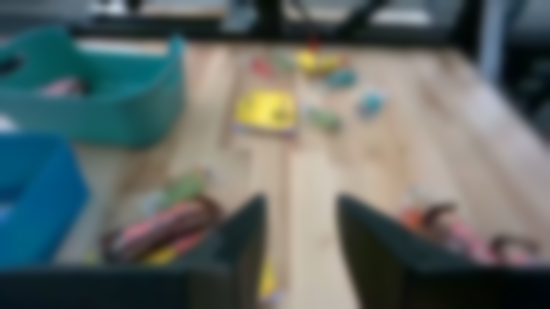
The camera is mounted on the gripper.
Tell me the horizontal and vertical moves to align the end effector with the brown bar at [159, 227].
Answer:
10.7cm to the left, 7.7cm down.
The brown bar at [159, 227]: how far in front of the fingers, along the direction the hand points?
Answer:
9.7cm.
